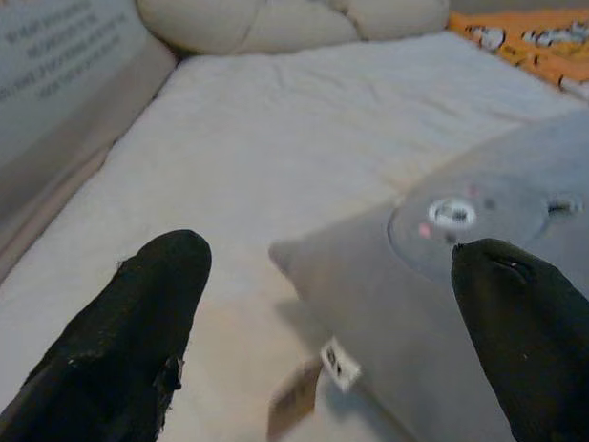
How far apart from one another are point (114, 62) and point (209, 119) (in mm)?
172

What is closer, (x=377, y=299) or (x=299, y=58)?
(x=377, y=299)

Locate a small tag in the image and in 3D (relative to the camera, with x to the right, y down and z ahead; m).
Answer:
(296, 399), at (0.001, 0.112, 0.243)

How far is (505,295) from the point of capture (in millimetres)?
77

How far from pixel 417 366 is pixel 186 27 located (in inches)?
35.92

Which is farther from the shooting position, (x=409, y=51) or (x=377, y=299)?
(x=409, y=51)

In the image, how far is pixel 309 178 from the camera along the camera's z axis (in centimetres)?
48.5

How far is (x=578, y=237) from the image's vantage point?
0.16m

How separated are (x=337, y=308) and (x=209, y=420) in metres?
0.13

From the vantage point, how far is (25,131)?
1.380 ft

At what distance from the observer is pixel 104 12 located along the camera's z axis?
2.094 ft

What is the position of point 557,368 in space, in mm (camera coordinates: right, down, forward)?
(43, 24, 63)

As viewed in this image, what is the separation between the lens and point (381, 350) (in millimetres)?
193

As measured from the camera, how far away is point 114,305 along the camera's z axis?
66 millimetres

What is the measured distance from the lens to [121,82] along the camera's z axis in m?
0.63

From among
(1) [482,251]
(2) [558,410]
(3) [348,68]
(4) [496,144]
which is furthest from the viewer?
(3) [348,68]

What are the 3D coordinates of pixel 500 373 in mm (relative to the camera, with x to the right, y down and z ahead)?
(41, 31, 76)

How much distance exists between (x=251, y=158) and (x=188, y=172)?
8.6 cm
